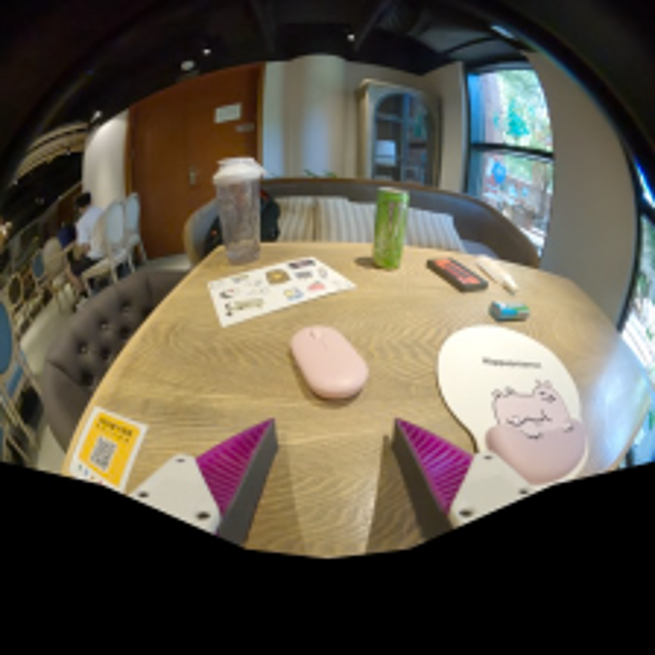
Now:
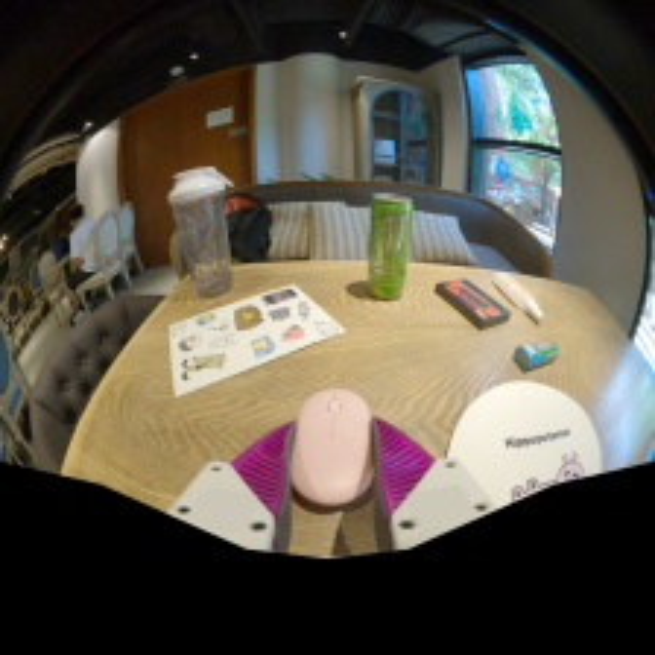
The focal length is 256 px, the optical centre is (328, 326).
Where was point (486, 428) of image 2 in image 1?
[466, 349]
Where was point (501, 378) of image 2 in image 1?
[478, 322]
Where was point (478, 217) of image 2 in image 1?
[472, 217]
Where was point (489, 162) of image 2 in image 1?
[486, 165]
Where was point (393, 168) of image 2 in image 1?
[393, 168]
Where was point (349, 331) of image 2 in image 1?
[359, 287]
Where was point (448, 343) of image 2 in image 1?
[435, 298]
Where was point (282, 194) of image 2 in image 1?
[289, 189]
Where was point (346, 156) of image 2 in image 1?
[349, 155]
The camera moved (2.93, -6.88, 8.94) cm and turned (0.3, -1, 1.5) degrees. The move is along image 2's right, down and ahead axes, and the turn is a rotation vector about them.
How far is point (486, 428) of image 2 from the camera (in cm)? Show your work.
Match in image 1: (466, 349)
Lens distortion: too large to triangulate
Depth ~ 18.8 cm
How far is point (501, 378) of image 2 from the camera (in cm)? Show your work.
Match in image 1: (478, 322)
Lens distortion: too large to triangulate
Depth ~ 23.8 cm
